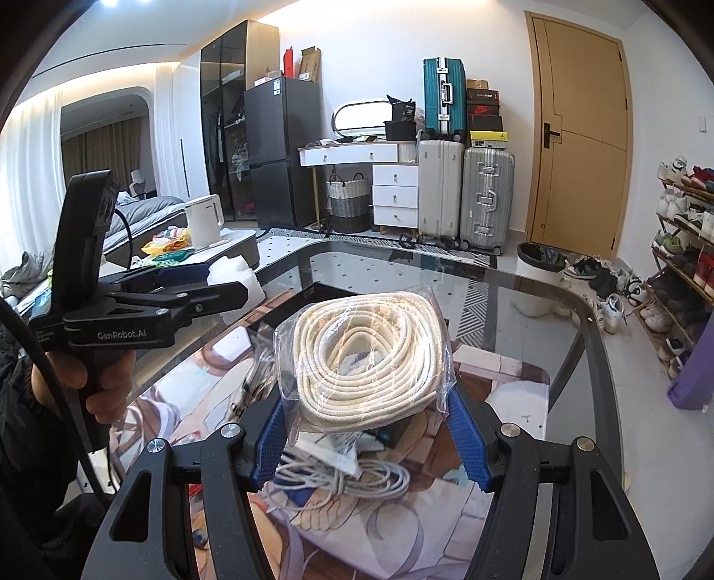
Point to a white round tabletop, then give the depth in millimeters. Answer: No white round tabletop in view.
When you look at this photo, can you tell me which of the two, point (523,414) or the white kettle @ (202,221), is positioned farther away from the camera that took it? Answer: The white kettle @ (202,221).
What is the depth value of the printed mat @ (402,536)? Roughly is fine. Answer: 156 millimeters.
